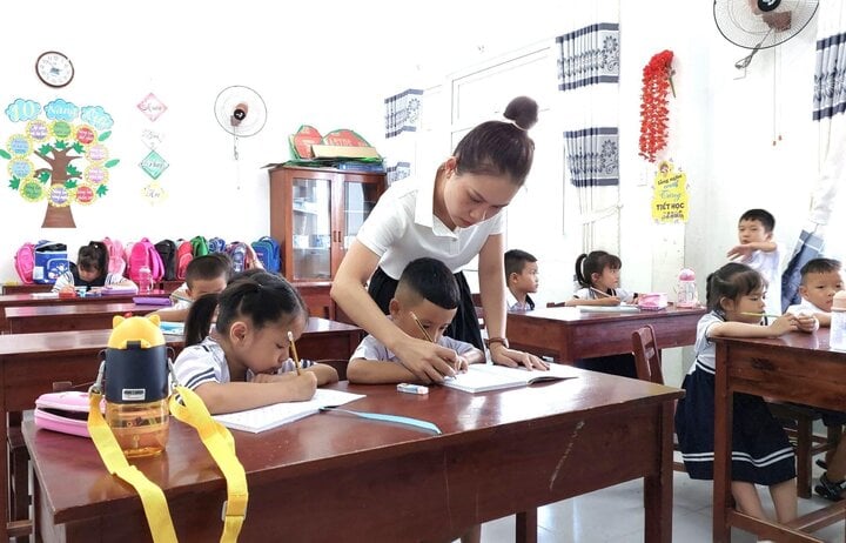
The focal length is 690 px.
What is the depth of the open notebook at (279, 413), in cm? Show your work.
Endpoints: (226, 427), (356, 393)
True span ≈ 21.1 cm
Apparent span = sqrt((356 - 226)^2 + (427 - 393)^2) = 134 px
Distance = focal length * true span / apparent span = 690 * 21.1 / 134 = 108.6 cm
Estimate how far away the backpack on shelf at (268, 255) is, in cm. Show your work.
Endpoints: (261, 237), (280, 273)
True span ≈ 35.1 cm
Apparent span = sqrt((280 - 261)^2 + (273 - 237)^2) = 41 px
Distance = focal length * true span / apparent span = 690 * 35.1 / 41 = 590.7 cm
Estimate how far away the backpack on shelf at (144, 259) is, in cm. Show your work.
Endpoints: (138, 240), (138, 282)
True span ≈ 32.1 cm
Apparent span = 282 - 240 = 42 px
Distance = focal length * true span / apparent span = 690 * 32.1 / 42 = 527.4 cm
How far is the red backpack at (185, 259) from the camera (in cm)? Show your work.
Endpoints: (183, 240), (183, 278)
True span ≈ 31.0 cm
Apparent span = 278 - 240 = 38 px
Distance = focal length * true span / apparent span = 690 * 31.0 / 38 = 562.9 cm
